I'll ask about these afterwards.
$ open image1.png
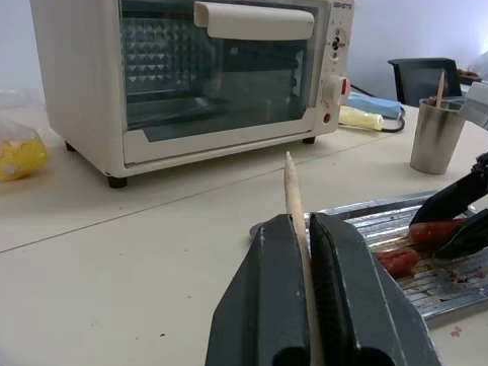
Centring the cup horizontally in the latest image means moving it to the left.
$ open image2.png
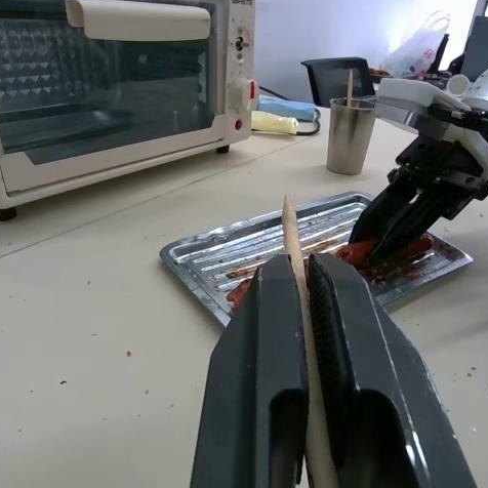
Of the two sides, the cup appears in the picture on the right.
